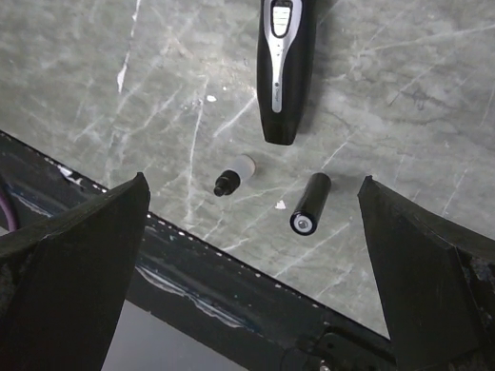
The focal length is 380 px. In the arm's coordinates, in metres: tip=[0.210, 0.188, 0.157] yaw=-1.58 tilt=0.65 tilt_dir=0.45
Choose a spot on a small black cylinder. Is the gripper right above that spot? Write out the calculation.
Small black cylinder: pixel (306, 216)
Spot straight below the gripper: (323, 109)
Gap right in the picture ≈ 0.004 m
Gap up in the picture ≈ -0.056 m
Picture right, in the arm's axes = (cos(yaw), sin(yaw)) = (cos(-1.58), sin(-1.58)) = (-0.009, -1.000)
Picture up, in the arm's axes = (-sin(yaw), cos(yaw)) = (1.000, -0.009)
Move = gap right × picture right + gap up × picture up = 0.004 × (-0.009, -1.000) + (-0.056) × (1.000, -0.009) = (-0.056, -0.003) m
New position = tip + move = (0.210, 0.188) + (-0.056, -0.003) = (0.154, 0.185) m
Length of the move = √((-0.056)² + (-0.003)²) = 0.056 m
Lined up (within 0.02 m)? 0.056 ≥ 0.02, so no
